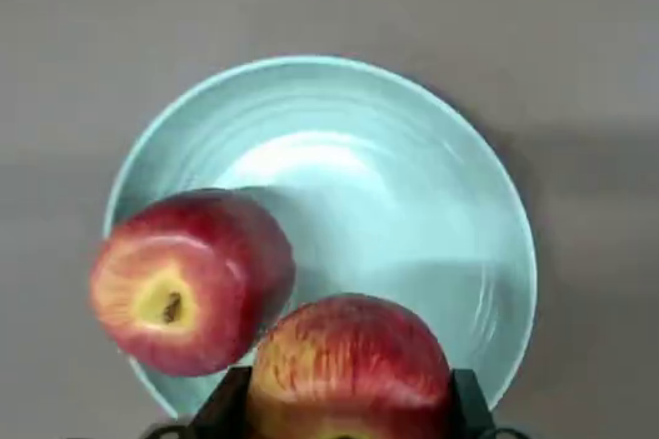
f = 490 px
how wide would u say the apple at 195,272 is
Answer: Around 8 centimetres.
